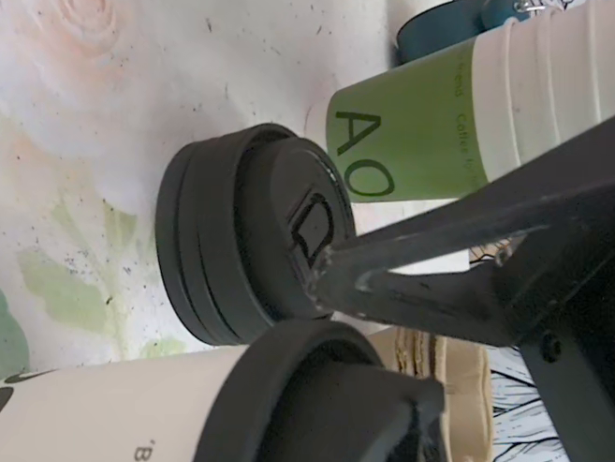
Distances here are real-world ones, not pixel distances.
1. Length of the straight line joining the spot at <254, 358> and the spot at <562, 233>? Reply in plain English.
Around 8.9 cm.
2. What depth does the camera see the spot at <562, 233> at? Reply in plain English.
Somewhere near 17.0 cm.
3. Tell me how far into the scene the spot at <118, 223> sits, measured from the camera. Reply in plain English.
The depth is 23.7 cm.
4. Give me the depth of the spot at <519, 341>. Reply in plain English.
Maybe 20.0 cm.
5. So how far away from us is the spot at <529, 436> in this picture? Reply in plain English.
About 77.3 cm from the camera.
6. Given the spot at <254, 358> and the spot at <355, 180>, return the one closer to the camera. Reply in plain English.
The spot at <254, 358> is closer to the camera.
7. Give the 3D distance separating the spot at <519, 341> and the spot at <529, 436>. Reply in plain English.
Close to 62.7 cm.
8. What's the z-distance of the spot at <131, 84> from the camera? Reply in plain English.
That's 25.3 cm.
